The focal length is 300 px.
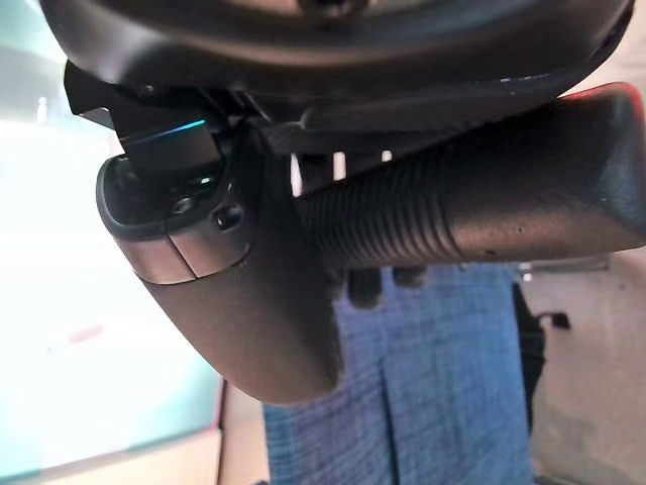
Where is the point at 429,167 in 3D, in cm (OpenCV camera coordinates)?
(2.3, -1.8, 6.5)

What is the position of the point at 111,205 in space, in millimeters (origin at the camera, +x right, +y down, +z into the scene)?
(-38, -8, 55)

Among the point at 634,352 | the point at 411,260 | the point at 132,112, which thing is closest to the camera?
the point at 132,112

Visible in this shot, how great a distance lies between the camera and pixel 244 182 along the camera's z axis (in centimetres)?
5.5

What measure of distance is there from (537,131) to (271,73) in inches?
1.81

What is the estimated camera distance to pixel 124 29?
0.124ft

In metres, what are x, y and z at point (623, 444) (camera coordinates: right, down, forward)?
(0.547, 0.347, 0.538)

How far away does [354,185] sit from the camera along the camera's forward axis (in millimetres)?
75

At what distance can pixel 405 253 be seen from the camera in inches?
2.79

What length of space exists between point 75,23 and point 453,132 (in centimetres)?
6.4

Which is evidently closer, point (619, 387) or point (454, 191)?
point (454, 191)

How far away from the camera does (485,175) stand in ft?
0.187

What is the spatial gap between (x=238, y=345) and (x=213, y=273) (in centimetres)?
2.2

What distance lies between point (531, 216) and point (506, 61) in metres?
0.026

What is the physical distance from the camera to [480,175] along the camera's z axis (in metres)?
0.057

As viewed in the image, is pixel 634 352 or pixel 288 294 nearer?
pixel 288 294

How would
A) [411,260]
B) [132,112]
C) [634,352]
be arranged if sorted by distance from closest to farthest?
[132,112]
[411,260]
[634,352]

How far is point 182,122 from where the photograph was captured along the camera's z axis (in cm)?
5.0

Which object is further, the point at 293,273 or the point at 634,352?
the point at 634,352

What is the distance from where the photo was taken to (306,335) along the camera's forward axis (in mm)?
73

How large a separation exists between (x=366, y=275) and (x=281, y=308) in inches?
3.14

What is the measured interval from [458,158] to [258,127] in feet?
0.132

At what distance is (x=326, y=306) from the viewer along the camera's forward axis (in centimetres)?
7.7
